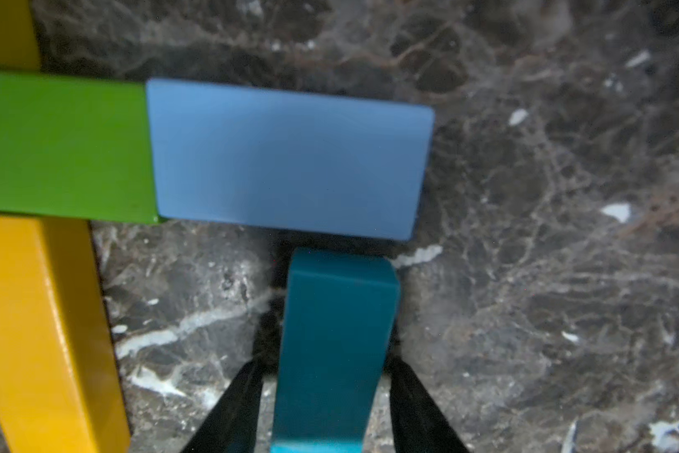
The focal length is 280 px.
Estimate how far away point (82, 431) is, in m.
0.088
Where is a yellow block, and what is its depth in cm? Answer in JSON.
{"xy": [16, 264], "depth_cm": 7.1}
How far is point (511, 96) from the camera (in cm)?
7.1
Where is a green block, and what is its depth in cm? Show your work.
Location: (41, 144)
Opposite edges: (38, 214), (49, 76)
Span in the image = √((49 - 38)² + (214 - 76)²) = 138 px
Real span ≈ 3.0 cm
Distance = focal length · real span / span in the image = 280 · 3.0 / 138 = 6.1 cm
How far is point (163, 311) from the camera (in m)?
0.092
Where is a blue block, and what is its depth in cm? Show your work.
Location: (265, 157)
Opposite edges: (152, 146), (423, 174)
Span in the image = √((423 - 152)² + (174 - 146)²) = 272 px
Real span ≈ 5.9 cm
Distance = focal length · real span / span in the image = 280 · 5.9 / 272 = 6.1 cm
